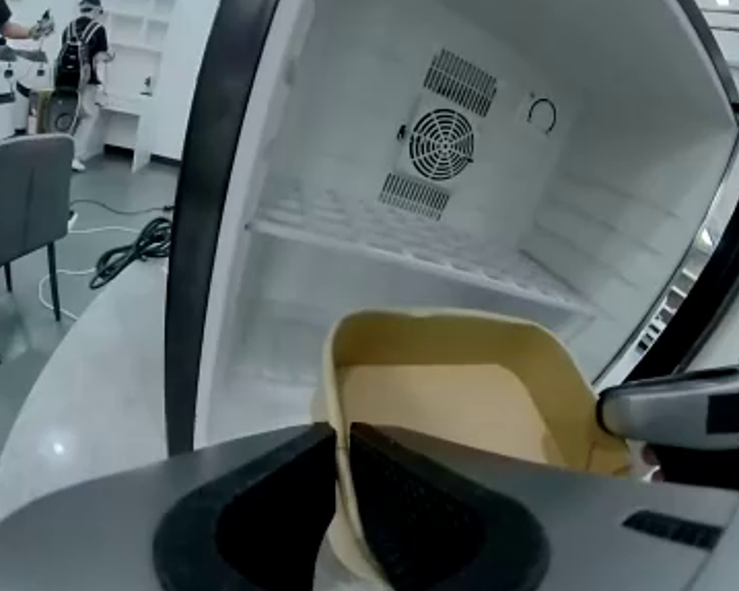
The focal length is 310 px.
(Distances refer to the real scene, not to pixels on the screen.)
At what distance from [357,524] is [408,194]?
32.9 cm

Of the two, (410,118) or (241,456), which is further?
(410,118)

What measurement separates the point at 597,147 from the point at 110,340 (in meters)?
0.63

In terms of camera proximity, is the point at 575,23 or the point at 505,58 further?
the point at 505,58

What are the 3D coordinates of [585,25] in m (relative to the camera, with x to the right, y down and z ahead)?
(0.193, -0.224, 0.184)

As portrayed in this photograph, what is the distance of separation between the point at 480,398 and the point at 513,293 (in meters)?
0.10

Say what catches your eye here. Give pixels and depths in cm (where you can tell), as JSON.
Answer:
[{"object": "container", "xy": [468, 396], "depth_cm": 17.5}, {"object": "grey chair", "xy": [9, 211]}]

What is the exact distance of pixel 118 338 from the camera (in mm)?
301

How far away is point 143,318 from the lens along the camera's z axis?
343 millimetres

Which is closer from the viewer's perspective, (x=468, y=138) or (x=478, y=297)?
(x=468, y=138)

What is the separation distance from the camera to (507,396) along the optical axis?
184 mm

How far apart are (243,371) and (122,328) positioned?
0.620ft

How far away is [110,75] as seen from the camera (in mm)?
2134

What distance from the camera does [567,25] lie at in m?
0.20

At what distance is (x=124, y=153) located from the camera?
2.68m

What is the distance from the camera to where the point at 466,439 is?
162mm

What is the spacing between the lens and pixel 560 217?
1.186 ft

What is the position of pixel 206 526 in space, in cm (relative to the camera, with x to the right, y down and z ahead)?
(-2.9, 4.5, 4.8)
